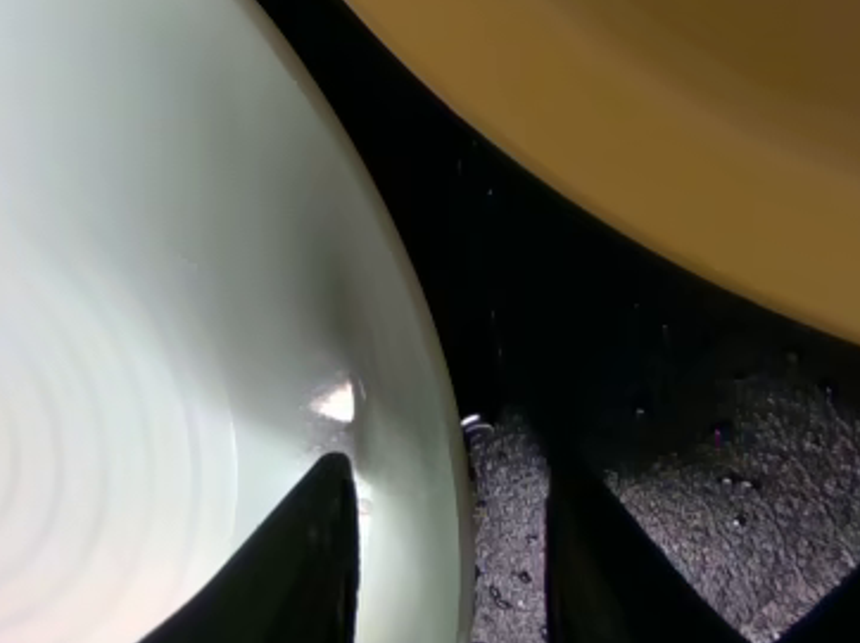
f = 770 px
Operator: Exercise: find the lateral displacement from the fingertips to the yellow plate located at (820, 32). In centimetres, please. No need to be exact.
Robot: 4 centimetres to the right
